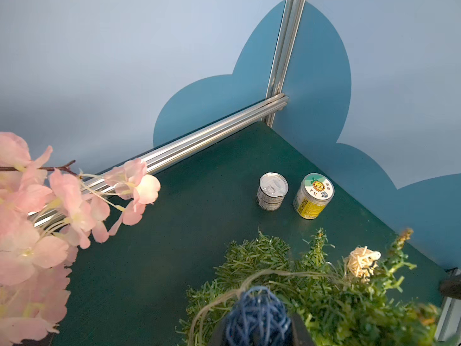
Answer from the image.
i wonder if the silver can located at (x=272, y=193) is wider than 0.1 m
Reply YES or NO.

NO

